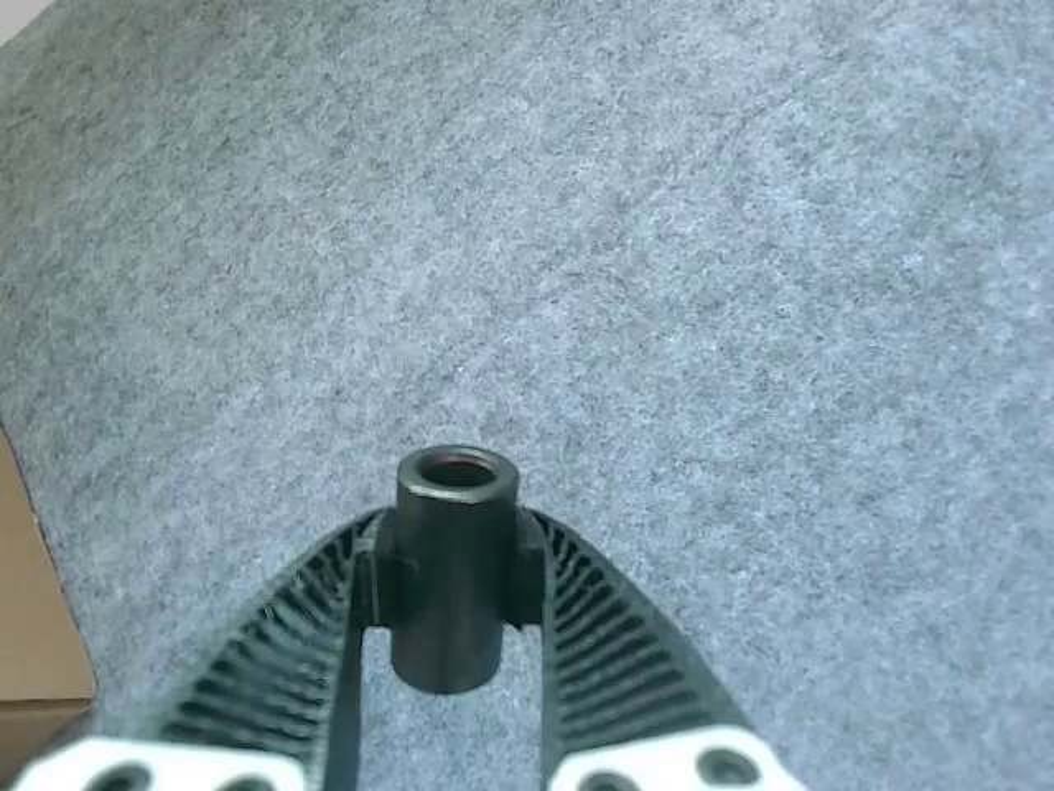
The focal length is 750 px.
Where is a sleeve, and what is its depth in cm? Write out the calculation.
Position in the image: (453, 571)
Endpoints: (444, 445), (449, 692)
Apparent span = √((449 − 444)² + (692 − 445)²) = 247 px
Actual span ≈ 3.8 cm
Distance = focal length × actual span ÷ apparent span = 750 × 3.8 ÷ 247 = 11.5 cm
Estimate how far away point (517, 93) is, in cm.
23.6
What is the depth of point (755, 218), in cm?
19.5
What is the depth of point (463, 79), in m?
0.245
